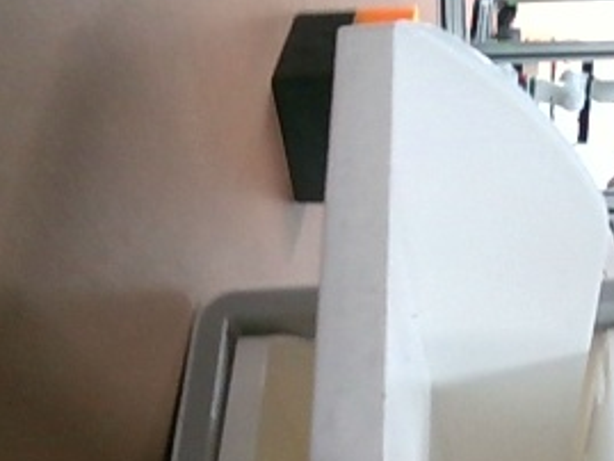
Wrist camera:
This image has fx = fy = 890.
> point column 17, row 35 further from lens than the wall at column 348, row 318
Yep.
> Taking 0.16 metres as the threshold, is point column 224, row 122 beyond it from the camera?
Yep.
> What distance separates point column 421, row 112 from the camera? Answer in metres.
In camera coordinates, point column 421, row 112 has a depth of 0.200 metres.
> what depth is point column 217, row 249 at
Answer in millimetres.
In camera coordinates, point column 217, row 249 has a depth of 349 millimetres.
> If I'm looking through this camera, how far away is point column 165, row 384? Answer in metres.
Point column 165, row 384 lies at roughly 0.295 metres from the camera.
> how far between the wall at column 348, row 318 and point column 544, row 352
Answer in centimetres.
The estimated distance from point column 544, row 352 to the wall at column 348, row 318 is 17.1 centimetres.
